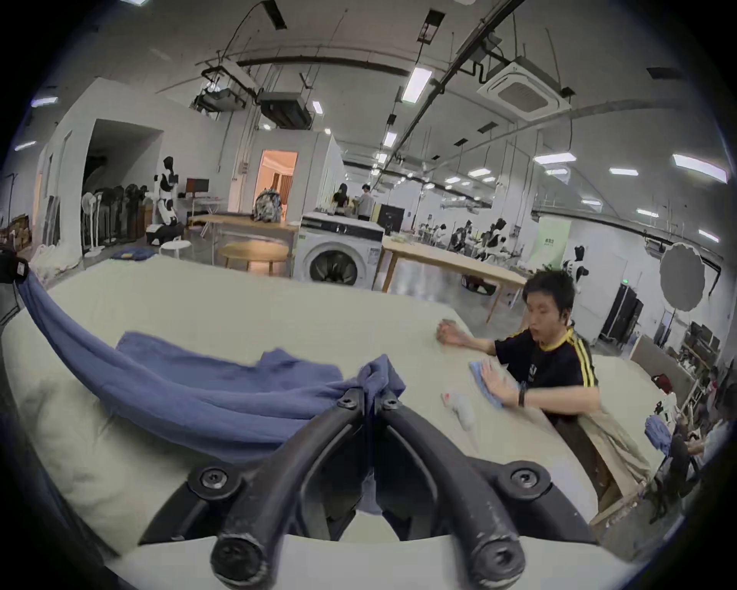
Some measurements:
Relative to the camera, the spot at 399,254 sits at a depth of 1.54m.
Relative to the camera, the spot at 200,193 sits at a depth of 4.10m.
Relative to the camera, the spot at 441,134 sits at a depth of 6.90m.
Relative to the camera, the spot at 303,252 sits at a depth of 1.48m.
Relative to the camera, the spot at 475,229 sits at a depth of 6.48m.
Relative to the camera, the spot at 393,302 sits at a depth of 1.02m.
